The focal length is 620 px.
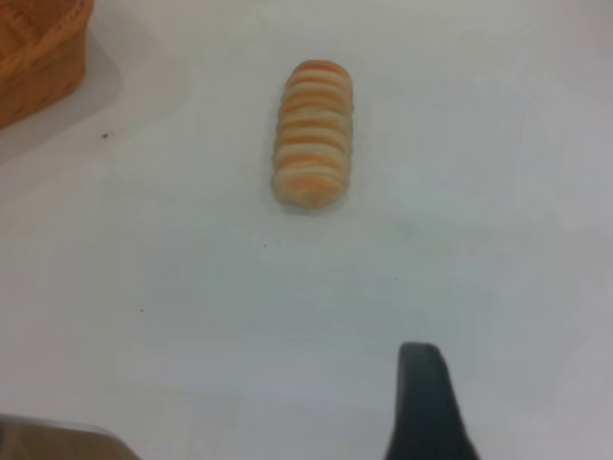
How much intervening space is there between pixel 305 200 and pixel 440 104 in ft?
0.57

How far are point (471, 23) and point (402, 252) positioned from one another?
0.935 feet

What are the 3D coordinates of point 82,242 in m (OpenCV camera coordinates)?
(-0.176, 0.010, 0.490)

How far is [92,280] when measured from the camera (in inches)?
18.64

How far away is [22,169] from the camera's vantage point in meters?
0.53

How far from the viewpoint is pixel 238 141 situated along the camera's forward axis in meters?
0.55

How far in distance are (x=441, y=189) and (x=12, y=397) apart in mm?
363

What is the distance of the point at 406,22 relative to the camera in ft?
2.09

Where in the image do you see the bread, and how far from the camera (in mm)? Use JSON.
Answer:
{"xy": [313, 133], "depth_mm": 503}

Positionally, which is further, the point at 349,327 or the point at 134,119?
the point at 134,119

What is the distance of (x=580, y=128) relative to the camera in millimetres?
565

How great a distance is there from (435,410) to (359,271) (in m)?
0.39

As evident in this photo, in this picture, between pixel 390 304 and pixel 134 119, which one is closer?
pixel 390 304

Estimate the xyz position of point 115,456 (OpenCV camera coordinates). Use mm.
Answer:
(-125, 148, 408)

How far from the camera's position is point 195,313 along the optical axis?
461mm

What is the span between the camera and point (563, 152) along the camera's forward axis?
1.806 feet

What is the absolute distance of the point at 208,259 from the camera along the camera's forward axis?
19.13 inches

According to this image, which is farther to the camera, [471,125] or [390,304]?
[471,125]
